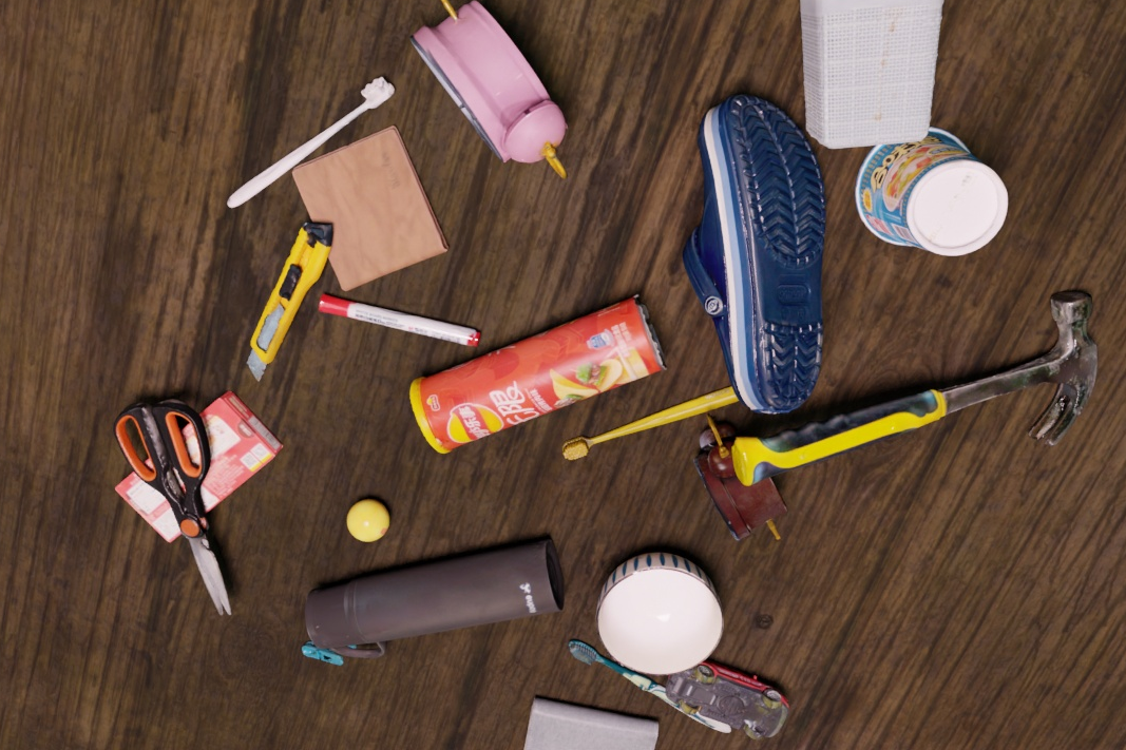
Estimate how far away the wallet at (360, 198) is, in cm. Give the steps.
Edges: (342, 146), (396, 271)
Real size parallel to the image plane ≈ 11.7 cm
Size in pixels = √((396 − 342)² + (271 − 146)²) = 136 px
Focal length ≈ 970 px
Distance from the camera = focal length × real size / size in pixels = 970 × 11.7 / 136 = 83.4 cm
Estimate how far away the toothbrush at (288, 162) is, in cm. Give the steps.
Edges: (226, 201), (390, 83)
Real size parallel to the image plane ≈ 17.0 cm
Size in pixels = √((390 − 226)² + (201 − 83)²) = 202 px
Distance from the camera = focal length × real size / size in pixels = 970 × 17.0 / 202 = 81.6 cm
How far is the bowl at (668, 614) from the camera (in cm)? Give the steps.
Edges: (596, 616), (723, 616)
Real size parallel to the image plane ≈ 11.9 cm
Size in pixels = 723 − 596 = 127 px
Distance from the camera = focal length × real size / size in pixels = 970 × 11.9 / 127 = 90.9 cm
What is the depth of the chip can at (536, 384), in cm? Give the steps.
Edges: (417, 423), (654, 332)
Real size parallel to the image plane ≈ 22.1 cm
Size in pixels = √((654 − 417)² + (423 − 332)²) = 254 px
Distance from the camera = focal length × real size / size in pixels = 970 × 22.1 / 254 = 84.4 cm
